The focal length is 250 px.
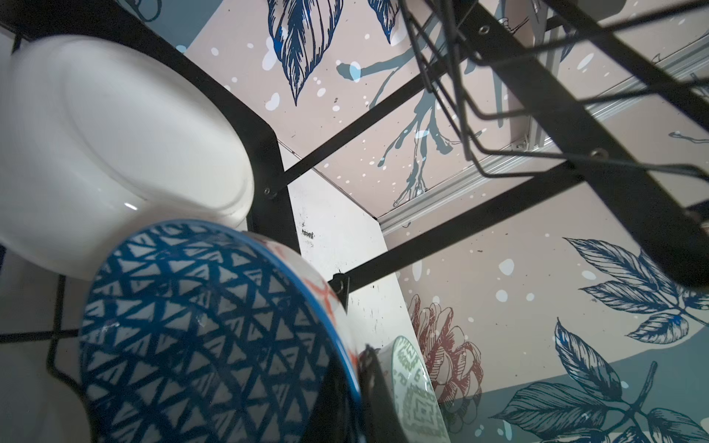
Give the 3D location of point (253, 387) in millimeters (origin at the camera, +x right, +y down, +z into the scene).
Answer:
(-48, 76, 119)

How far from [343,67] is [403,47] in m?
0.10

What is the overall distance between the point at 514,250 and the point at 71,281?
26.29 inches

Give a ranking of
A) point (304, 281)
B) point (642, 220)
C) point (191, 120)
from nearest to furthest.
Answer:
point (304, 281)
point (642, 220)
point (191, 120)

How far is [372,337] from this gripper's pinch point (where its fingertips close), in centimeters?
30.6

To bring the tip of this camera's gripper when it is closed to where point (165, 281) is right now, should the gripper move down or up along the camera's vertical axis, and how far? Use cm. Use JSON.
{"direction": "up", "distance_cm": 2.5}

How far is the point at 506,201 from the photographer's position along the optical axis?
4.99 inches

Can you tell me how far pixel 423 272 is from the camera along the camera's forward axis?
0.66 metres

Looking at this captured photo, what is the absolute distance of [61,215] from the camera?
0.09 meters

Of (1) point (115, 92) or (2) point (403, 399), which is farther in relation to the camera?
(2) point (403, 399)

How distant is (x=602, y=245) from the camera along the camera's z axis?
487 millimetres

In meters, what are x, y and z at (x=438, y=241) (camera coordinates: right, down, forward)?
(0.048, 0.012, 0.139)

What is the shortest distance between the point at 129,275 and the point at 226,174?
0.215 feet

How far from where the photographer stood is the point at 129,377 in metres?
0.11

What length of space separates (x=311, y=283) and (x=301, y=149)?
1.365 feet

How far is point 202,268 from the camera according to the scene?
4.40 inches

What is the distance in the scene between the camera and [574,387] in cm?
44.9

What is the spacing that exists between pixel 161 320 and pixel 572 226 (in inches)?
26.82

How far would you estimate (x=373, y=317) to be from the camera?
405mm

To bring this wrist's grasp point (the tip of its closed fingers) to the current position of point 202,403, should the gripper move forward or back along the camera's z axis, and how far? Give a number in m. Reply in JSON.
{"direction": "forward", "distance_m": 0.022}

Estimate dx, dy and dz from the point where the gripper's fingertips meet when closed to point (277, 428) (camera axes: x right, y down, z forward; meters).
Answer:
(-0.032, 0.036, 0.015)

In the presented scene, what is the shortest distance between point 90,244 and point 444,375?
64.3 cm

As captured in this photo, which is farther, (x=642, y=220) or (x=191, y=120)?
(x=191, y=120)

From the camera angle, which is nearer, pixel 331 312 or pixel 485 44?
pixel 331 312

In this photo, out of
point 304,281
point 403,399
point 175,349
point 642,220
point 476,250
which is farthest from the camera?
point 476,250

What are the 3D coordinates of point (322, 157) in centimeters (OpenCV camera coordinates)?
(-2.4, -4.4, 19.5)

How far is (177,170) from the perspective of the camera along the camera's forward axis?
0.12 m
